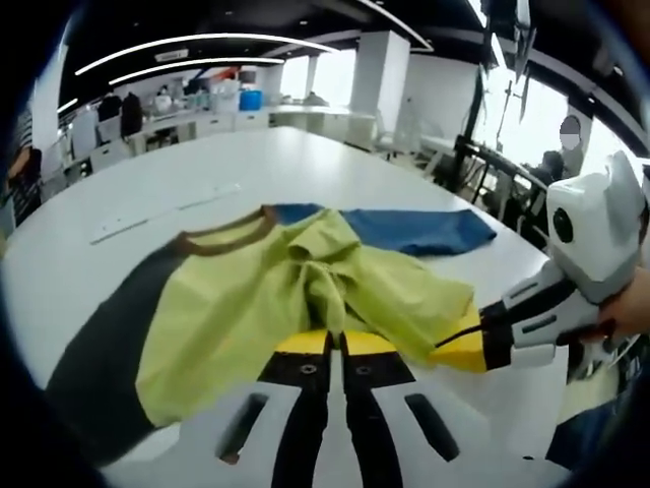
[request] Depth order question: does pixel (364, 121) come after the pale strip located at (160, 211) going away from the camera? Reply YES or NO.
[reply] YES.
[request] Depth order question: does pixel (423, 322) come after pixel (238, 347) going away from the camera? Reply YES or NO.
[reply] YES.
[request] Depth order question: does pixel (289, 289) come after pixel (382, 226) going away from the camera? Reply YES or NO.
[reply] NO.
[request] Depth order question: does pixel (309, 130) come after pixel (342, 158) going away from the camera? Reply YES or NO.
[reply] YES.
